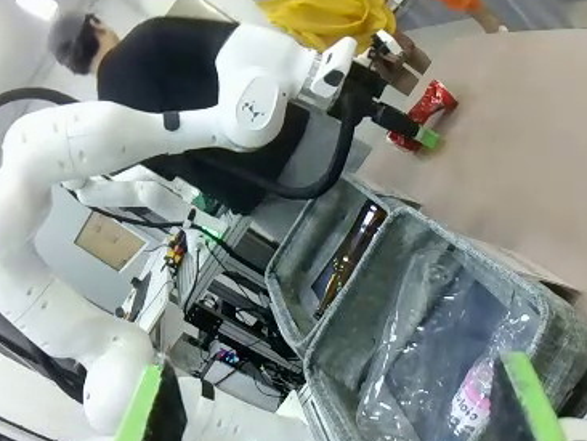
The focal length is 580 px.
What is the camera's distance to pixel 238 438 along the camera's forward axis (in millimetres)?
948

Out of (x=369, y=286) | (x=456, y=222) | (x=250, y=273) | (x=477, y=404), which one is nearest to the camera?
(x=477, y=404)

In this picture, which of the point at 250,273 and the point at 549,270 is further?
the point at 250,273

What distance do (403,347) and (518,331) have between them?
0.166 metres

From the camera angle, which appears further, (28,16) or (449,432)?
(28,16)

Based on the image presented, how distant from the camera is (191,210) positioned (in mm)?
2463

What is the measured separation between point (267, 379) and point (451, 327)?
82.21 inches

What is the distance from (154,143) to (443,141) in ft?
1.402

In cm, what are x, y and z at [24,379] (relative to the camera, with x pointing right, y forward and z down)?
(-188.8, 369.0, 110.5)

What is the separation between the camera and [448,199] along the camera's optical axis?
757 millimetres

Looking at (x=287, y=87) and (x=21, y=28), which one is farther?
(x=21, y=28)

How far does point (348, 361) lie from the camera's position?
65.7cm

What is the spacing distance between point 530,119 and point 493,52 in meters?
0.244

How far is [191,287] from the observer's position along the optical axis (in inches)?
91.19

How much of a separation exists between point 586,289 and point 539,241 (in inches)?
3.85

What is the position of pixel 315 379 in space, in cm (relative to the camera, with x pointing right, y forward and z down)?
(2.3, 62.8, 17.5)

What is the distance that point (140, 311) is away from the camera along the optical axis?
2559 mm

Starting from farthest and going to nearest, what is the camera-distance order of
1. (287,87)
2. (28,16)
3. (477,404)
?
(28,16) → (287,87) → (477,404)

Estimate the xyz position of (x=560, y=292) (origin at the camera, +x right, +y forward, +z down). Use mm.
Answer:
(239, 483, 65)

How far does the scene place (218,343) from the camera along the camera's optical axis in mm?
2461

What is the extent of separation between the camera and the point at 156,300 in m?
2.440

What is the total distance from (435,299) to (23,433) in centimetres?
360.1

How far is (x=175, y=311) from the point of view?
2348 millimetres
